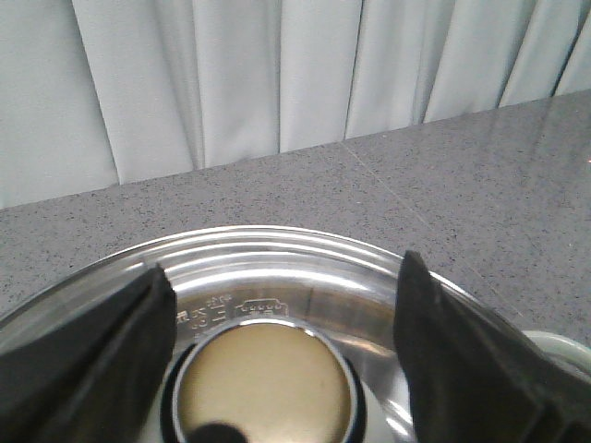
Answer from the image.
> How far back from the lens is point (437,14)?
About 21.6 inches.
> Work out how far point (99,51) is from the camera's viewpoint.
About 15.6 inches.
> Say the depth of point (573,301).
About 15.1 inches.
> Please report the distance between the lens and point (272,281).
About 8.8 inches.
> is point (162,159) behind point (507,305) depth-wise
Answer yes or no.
Yes.
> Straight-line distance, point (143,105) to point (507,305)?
About 14.9 inches.
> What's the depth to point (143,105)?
About 17.6 inches.
